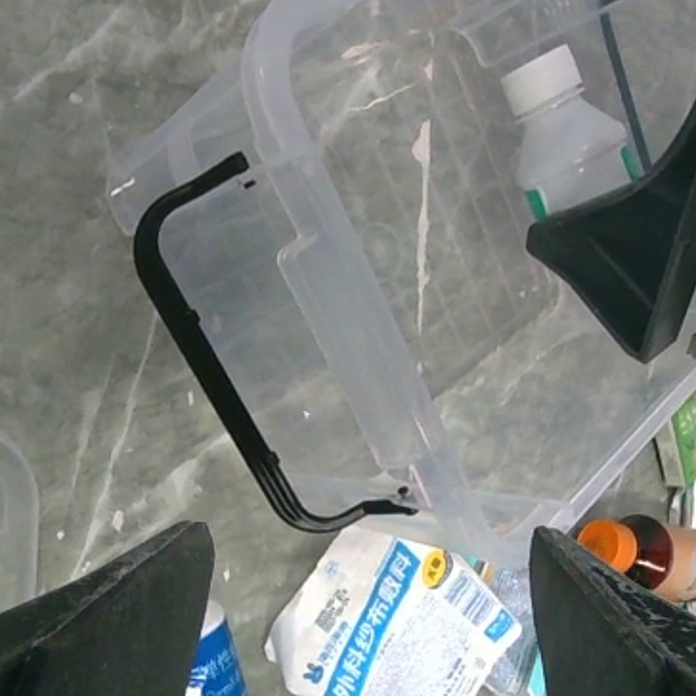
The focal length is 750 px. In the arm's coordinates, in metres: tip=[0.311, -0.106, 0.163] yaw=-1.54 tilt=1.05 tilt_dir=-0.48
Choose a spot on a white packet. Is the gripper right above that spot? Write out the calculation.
White packet: at (392, 635)
Where the gripper would land: (130, 497)
Offset right in the image ≈ 0.104 m
Offset up in the image ≈ -0.064 m
Image right, in the arm's axes = (cos(yaw), sin(yaw)) = (cos(-1.54), sin(-1.54)) = (0.031, -1.000)
Image up, in the arm's axes = (-sin(yaw), cos(yaw)) = (1.000, 0.031)
Move = offset right * image right + offset up * image up = 0.104 * (0.031, -1.000) + (-0.064) * (1.000, 0.031) = (-0.061, -0.106) m
Goal = tip + move = (0.311, -0.106) + (-0.061, -0.106) = (0.250, -0.212) m
Length of the move = sqrt((-0.061)^2 + (-0.106)^2) = 0.122 m
Lined up (within 0.02 m)? 0.122 >= 0.02, so no
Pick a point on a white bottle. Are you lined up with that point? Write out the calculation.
White bottle: at (576, 153)
Where the gripper would land: (130, 497)
Offset right in the image ≈ 0.142 m
Offset up in the image ≈ 0.131 m
Image right, in the arm's axes = (cos(yaw), sin(yaw)) = (cos(-1.54), sin(-1.54)) = (0.031, -1.000)
Image up, in the arm's axes = (-sin(yaw), cos(yaw)) = (1.000, 0.031)
Move = offset right * image right + offset up * image up = 0.142 * (0.031, -1.000) + 0.131 * (1.000, 0.031) = (0.135, -0.138) m
Goal = tip + move = (0.311, -0.106) + (0.135, -0.138) = (0.446, -0.244) m
Length of the move = sqrt(0.135^2 + (-0.138)^2) = 0.193 m
Lined up (within 0.02 m)? 0.193 >= 0.02, so no
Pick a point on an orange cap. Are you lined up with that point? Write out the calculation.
Orange cap: at (610, 540)
Where the gripper would land: (130, 497)
Offset right in the image ≈ 0.245 m
Offset up in the image ≈ -0.034 m
Image right, in the arm's axes = (cos(yaw), sin(yaw)) = (cos(-1.54), sin(-1.54)) = (0.031, -1.000)
Image up, in the arm's axes = (-sin(yaw), cos(yaw)) = (1.000, 0.031)
Move = offset right * image right + offset up * image up = 0.245 * (0.031, -1.000) + (-0.034) * (1.000, 0.031) = (-0.026, -0.246) m
Goal = tip + move = (0.311, -0.106) + (-0.026, -0.246) = (0.285, -0.352) m
Length of the move = sqrt((-0.026)^2 + (-0.246)^2) = 0.247 m
Lined up (within 0.02 m)? 0.247 >= 0.02, so no
